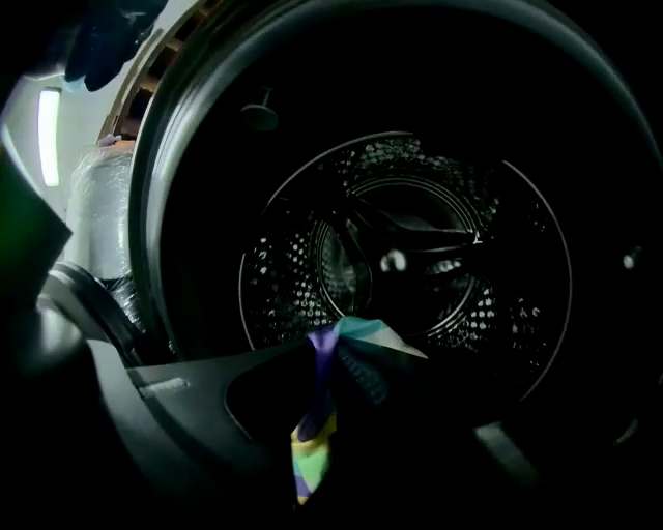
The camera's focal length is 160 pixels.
<question>Estimate depth: pixel (334, 256).
A. 2077 millimetres B. 496 millimetres C. 4248 millimetres D. 1015 millimetres</question>
<answer>B</answer>
<question>Report the depth value at pixel (341, 286).
A. 498 millimetres B. 784 millimetres</question>
<answer>A</answer>
<question>Compute the depth of pixel (293, 253) in camera coordinates.
A. 856 millimetres B. 424 millimetres</question>
<answer>B</answer>
<question>What's the distance to pixel (412, 218) from the camera position?
A. 229 millimetres B. 369 millimetres</question>
<answer>B</answer>
<question>What's the 3D distance pixel (293, 253) to pixel (453, 327)?
A. 502 millimetres B. 1277 millimetres C. 314 millimetres D. 800 millimetres</question>
<answer>A</answer>
<question>What's the depth of pixel (391, 267) in this frame?
A. 899 millimetres B. 444 millimetres</question>
<answer>B</answer>
<question>How far off is pixel (391, 267) from pixel (358, 184)?
A. 254 millimetres B. 380 millimetres C. 170 millimetres D. 568 millimetres</question>
<answer>A</answer>
